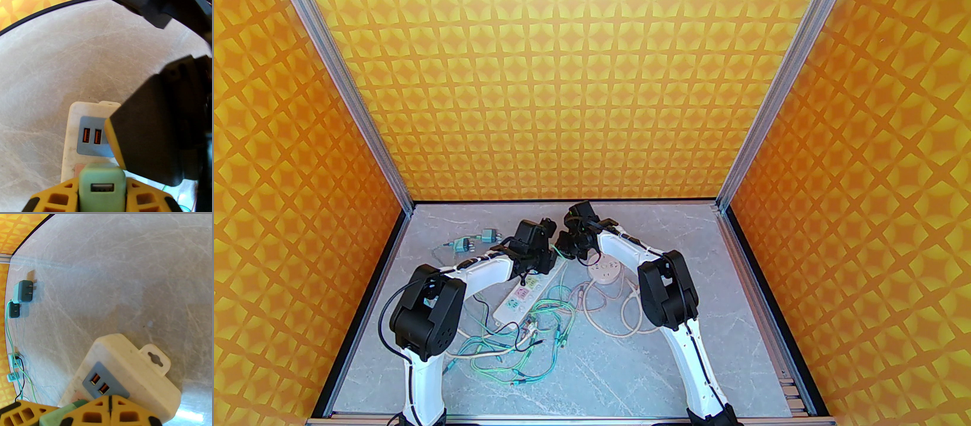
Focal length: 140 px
**Question:** Which one's nearer, the pale green plug near (101, 184) or the blue USB panel near (92, 137)?
**Answer:** The pale green plug.

**Question:** The spot at (55, 62) vs the white power strip near (72, 133): is the first one farther from the camera? (Y/N)
**Answer:** Y.

**Question:** Looking at this photo, what's the depth of the spot at (82, 36) in centimeters? A rough figure will do. Say it as you would aloud.
**Answer:** Nineteen centimetres.

**Question:** the depth at the spot at (89, 124) in centimeters? A rough figure will do. Say it as you would aloud.
**Answer:** Twelve centimetres.

**Question:** Camera distance of the spot at (49, 90) in centimeters? A rough figure will do. Say it as you would aloud.
**Answer:** Sixteen centimetres.

**Question:** Camera-wise, the spot at (10, 37) or the spot at (138, 167), which is closer?
**Answer:** The spot at (138, 167).

